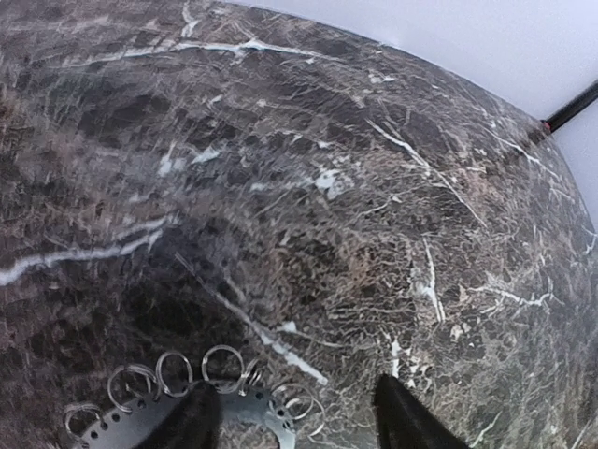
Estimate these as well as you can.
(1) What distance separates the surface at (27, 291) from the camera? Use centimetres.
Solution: 13.2 cm.
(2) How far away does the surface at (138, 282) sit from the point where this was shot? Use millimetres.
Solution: 161 mm.
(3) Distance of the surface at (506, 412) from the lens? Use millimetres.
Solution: 213 mm.
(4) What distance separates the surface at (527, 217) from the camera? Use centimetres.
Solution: 34.8 cm.
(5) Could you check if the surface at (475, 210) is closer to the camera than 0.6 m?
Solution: Yes.
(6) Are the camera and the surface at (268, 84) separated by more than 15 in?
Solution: No.
